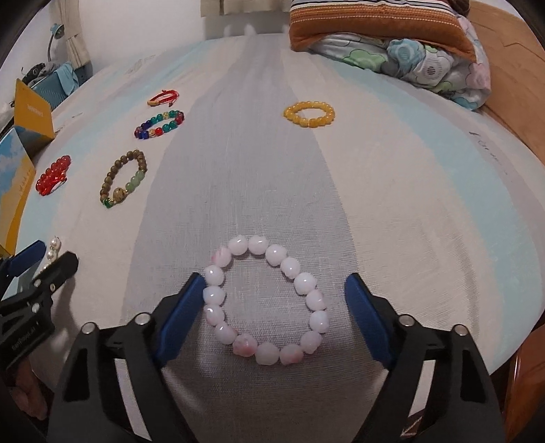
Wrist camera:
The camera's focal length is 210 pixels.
How far is it from the spot at pixel <161, 364> over to the spot at pixel <288, 142> in millimetres? Return JSON.
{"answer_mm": 195}
Is the spot at pixel <288, 142> nearer than 440 mm to the camera or not? Return JSON.
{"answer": true}
Checking: how far is the spot at pixel <414, 315> from my camera right now in millimetres? Return JSON.
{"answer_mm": 99}
From where the camera stands, is the spot at pixel <161, 364> or the spot at pixel <377, 272> closer? Return JSON.
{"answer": "spot at pixel <161, 364>"}
